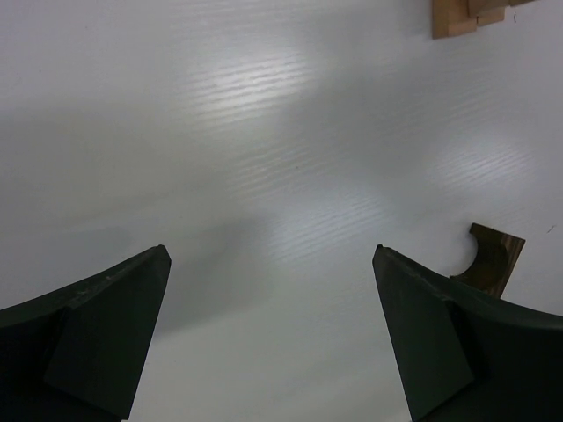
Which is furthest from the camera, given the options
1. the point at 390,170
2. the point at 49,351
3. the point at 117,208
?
the point at 390,170

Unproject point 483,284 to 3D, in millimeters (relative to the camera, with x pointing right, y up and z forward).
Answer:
(166, -61, 286)

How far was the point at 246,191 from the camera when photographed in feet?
0.719

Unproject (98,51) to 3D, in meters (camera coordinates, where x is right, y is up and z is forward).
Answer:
(-0.095, 0.082, 0.174)

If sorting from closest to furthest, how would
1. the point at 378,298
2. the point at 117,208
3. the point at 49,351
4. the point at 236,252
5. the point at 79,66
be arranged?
1. the point at 49,351
2. the point at 79,66
3. the point at 117,208
4. the point at 236,252
5. the point at 378,298

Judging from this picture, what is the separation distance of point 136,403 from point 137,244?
0.113 m

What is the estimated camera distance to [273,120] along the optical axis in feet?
0.700

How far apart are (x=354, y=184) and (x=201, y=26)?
0.451 ft

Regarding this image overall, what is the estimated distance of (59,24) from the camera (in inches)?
6.54

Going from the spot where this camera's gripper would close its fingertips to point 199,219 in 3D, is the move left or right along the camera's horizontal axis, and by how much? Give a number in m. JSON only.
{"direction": "left", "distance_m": 0.046}

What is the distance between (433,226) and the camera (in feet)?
0.918

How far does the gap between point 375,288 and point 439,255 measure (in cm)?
6.5

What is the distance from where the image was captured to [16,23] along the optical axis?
16.1cm

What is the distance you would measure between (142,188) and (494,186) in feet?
0.913

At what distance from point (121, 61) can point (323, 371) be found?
0.850 ft

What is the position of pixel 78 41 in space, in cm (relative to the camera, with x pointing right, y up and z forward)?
(-10.3, 8.5, 17.0)

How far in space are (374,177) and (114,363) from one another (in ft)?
0.653

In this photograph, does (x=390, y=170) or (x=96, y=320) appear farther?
(x=390, y=170)

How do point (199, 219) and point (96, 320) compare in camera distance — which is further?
point (199, 219)

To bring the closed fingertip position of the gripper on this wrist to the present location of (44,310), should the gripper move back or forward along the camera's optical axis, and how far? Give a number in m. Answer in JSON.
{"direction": "back", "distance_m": 0.069}

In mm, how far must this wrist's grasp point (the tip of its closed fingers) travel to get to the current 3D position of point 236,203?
77

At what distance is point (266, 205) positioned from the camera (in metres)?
0.226

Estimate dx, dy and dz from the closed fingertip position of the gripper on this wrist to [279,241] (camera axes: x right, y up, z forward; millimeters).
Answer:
(3, -2, 87)

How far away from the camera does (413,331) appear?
107 mm

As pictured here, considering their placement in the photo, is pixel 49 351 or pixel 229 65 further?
pixel 229 65

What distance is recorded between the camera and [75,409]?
0.276 feet

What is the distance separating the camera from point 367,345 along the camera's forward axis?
288 millimetres
